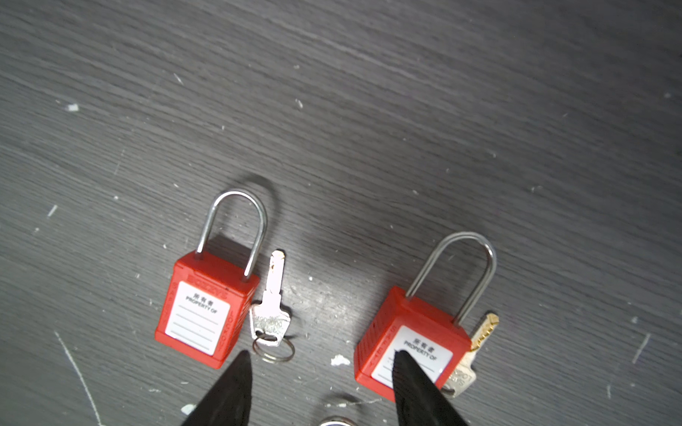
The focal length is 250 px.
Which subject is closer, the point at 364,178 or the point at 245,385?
the point at 245,385

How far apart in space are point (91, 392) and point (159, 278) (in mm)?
100

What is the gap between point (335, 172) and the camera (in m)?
0.13

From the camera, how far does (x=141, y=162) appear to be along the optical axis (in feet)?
0.42

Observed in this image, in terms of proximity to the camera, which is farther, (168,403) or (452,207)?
(168,403)

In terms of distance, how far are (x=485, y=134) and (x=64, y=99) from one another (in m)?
0.21

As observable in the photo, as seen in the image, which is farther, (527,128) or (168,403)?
(168,403)

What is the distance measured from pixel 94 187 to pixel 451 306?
0.668ft

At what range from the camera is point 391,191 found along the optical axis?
0.13 metres

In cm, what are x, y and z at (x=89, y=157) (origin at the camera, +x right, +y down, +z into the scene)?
(-13.6, -2.8, 12.8)

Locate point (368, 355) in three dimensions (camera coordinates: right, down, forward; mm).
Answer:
(13, 66, 123)

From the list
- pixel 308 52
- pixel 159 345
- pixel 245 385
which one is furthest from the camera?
pixel 159 345

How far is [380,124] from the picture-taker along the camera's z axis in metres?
0.12

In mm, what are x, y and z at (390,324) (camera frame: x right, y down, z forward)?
(23, 49, 119)

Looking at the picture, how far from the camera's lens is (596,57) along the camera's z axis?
115 mm

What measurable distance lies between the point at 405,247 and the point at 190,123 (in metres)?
0.12

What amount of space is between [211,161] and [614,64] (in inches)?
7.30

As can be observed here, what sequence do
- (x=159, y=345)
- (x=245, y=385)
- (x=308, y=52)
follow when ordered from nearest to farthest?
1. (x=245, y=385)
2. (x=308, y=52)
3. (x=159, y=345)

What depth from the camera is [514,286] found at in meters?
0.13

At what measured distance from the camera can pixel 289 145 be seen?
12.5 centimetres

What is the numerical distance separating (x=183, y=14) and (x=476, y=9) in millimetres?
132

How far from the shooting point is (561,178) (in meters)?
0.12

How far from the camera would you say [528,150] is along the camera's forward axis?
0.12 meters
